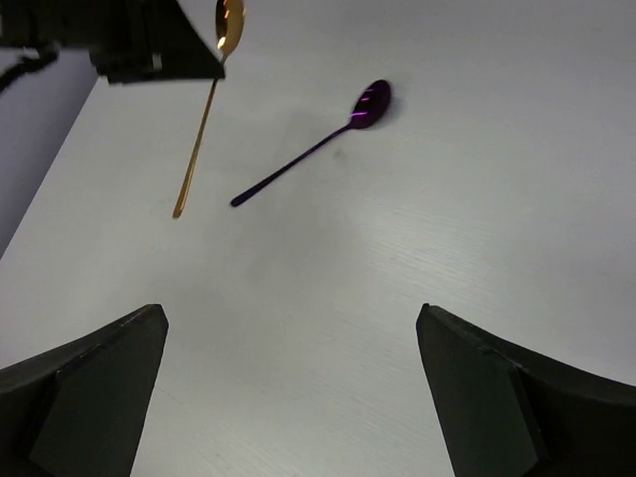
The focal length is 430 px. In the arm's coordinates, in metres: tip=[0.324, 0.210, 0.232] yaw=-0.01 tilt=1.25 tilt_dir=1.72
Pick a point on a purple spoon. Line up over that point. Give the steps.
Purple spoon: pixel (372, 105)
Where the gripper would land: (412, 370)
Error right in the picture ≈ -0.008 m
Error up in the picture ≈ 0.250 m
Picture right, in the arm's axes = (cos(yaw), sin(yaw)) = (cos(-0.01), sin(-0.01)) = (1.000, -0.010)
Picture up, in the arm's axes = (-sin(yaw), cos(yaw)) = (0.010, 1.000)
Move = error right × picture right + error up × picture up = -0.008 × (1.000, -0.010) + 0.250 × (0.010, 1.000) = (-0.005, 0.250) m
New position = tip + move = (0.324, 0.210) + (-0.005, 0.250) = (0.319, 0.460) m
Distance to move = √((-0.005)² + 0.250²) = 0.250 m
Lined up to begin with (within 0.02 m)? 0.250 ≥ 0.02, so no
